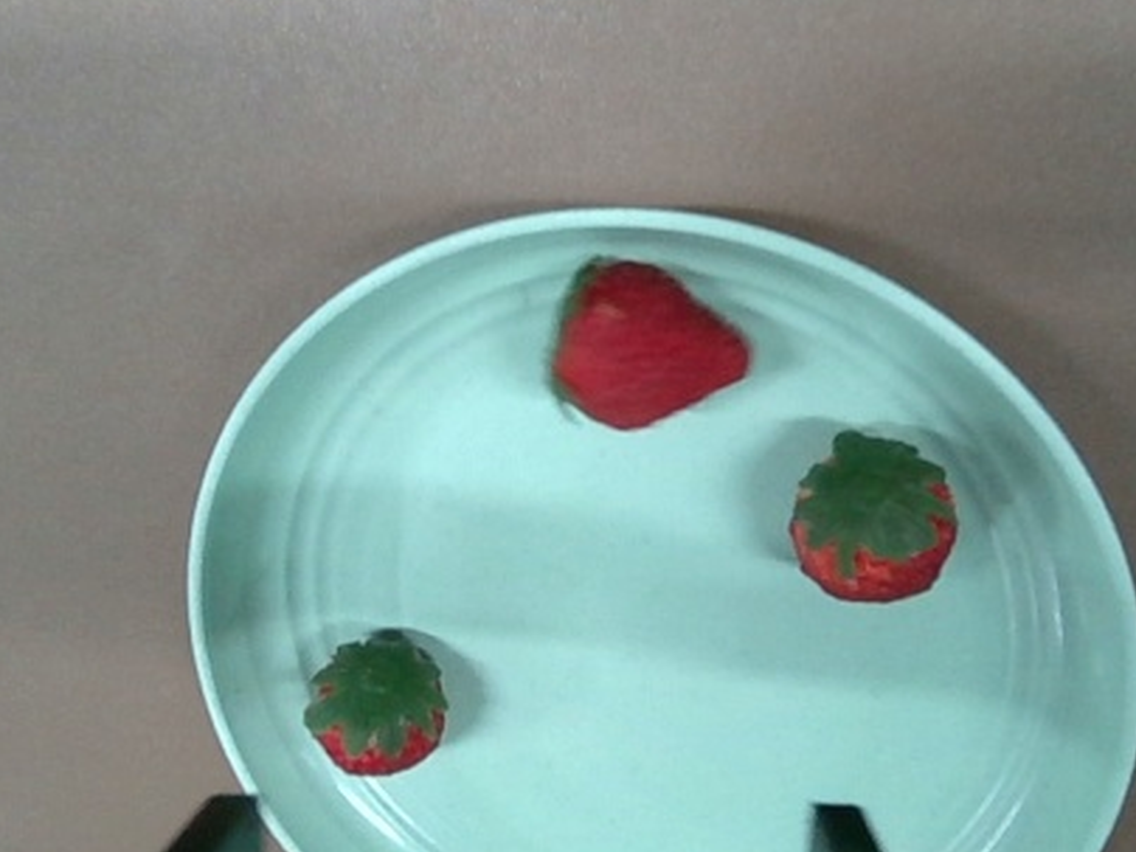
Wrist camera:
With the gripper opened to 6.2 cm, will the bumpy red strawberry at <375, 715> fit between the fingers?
yep
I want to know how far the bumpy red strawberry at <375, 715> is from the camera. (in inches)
around 9.6 in
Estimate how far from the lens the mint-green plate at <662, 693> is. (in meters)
around 0.251 m
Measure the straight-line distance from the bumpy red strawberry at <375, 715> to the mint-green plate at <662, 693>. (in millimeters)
around 65 mm
